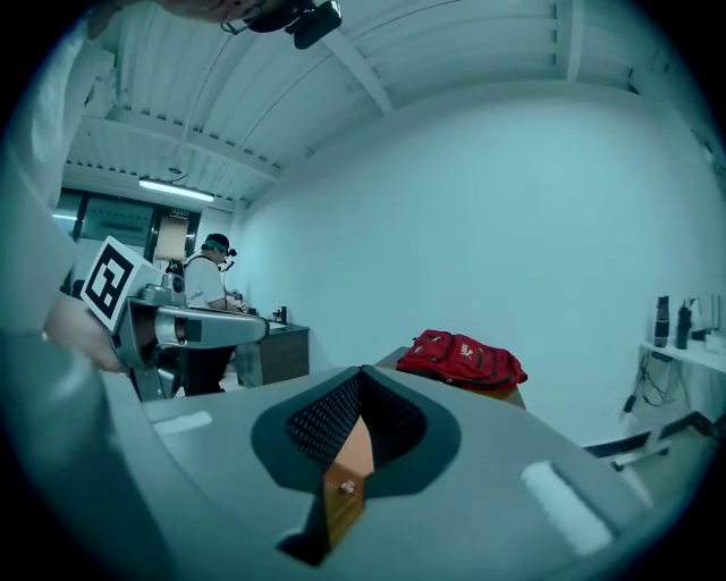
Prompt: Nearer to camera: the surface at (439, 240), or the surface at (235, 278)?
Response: surface at (439, 240)

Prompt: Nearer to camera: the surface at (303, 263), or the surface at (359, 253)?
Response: surface at (359, 253)

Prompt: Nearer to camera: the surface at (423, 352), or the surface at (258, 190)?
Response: surface at (423, 352)

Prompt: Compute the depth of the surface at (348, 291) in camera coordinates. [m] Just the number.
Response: 1.25

